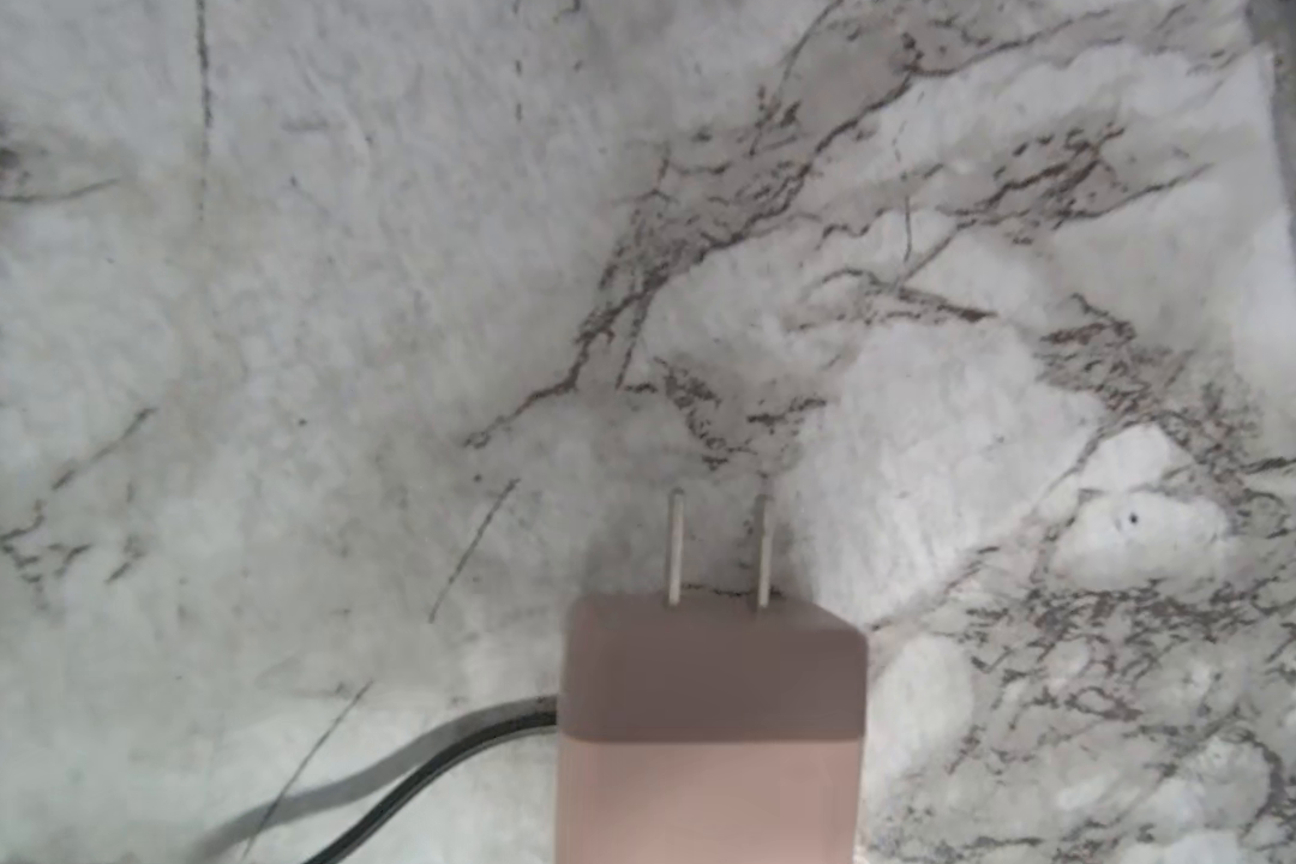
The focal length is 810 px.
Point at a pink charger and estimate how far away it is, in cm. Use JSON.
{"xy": [706, 799], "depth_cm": 10.4}
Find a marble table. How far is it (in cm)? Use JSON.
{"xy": [127, 262], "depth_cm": 10.6}
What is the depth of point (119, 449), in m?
0.110
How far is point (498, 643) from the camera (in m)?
0.127
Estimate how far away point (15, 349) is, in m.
0.105
